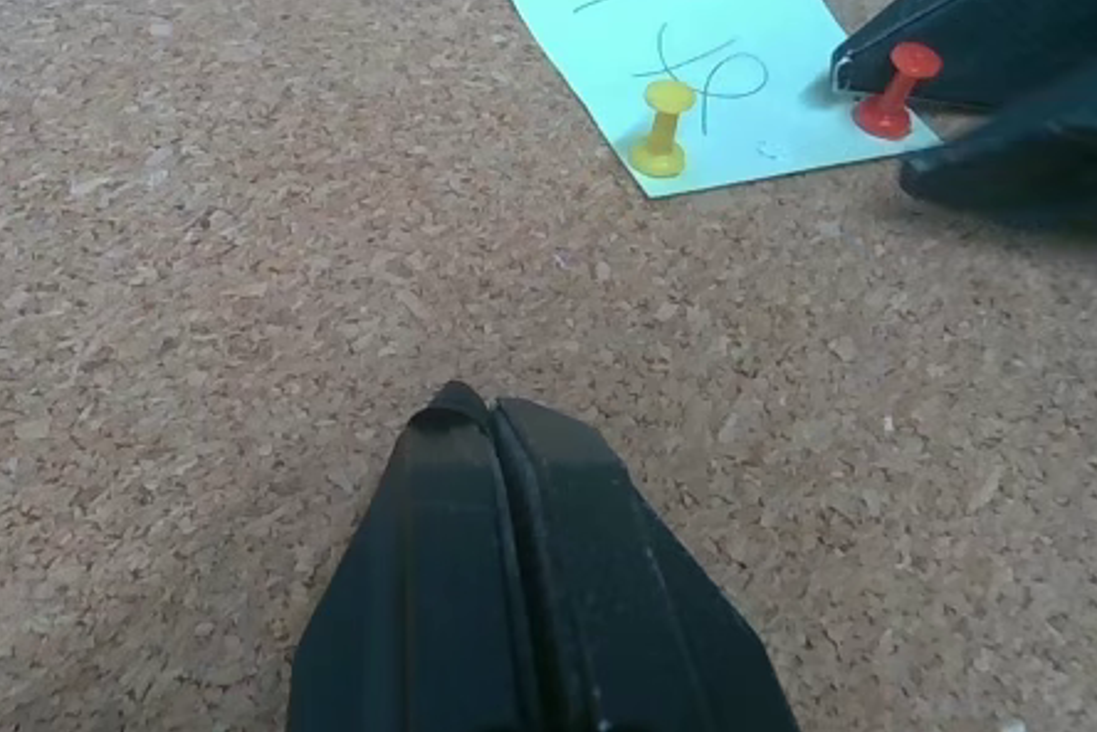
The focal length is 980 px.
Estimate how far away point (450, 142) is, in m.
0.137
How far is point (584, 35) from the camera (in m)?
0.155
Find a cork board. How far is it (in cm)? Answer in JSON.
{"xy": [82, 105], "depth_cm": 13.6}
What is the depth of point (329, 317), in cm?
11.5
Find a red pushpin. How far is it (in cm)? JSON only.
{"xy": [885, 117], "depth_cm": 14.6}
